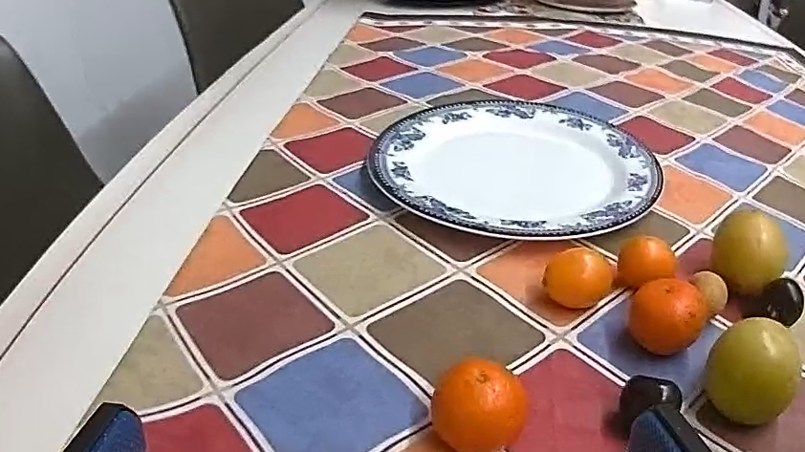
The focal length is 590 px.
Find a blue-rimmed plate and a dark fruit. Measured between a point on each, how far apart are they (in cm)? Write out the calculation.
Blue-rimmed plate: pixel (508, 168), depth ≈ 44.0 cm
Dark fruit: pixel (778, 302), depth ≈ 27.1 cm
Difference across the image ≈ 15.2 cm
Depth difference = 44.0 - 27.1 = 16.9 cm
Distance = √(difference across the image² + depth difference²) = √(15.2² + 16.9²) = 22.7 cm
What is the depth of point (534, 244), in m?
0.36
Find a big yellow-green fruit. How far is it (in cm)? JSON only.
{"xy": [752, 376], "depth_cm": 21.7}
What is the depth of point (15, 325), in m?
0.32
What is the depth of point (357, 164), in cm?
46.2
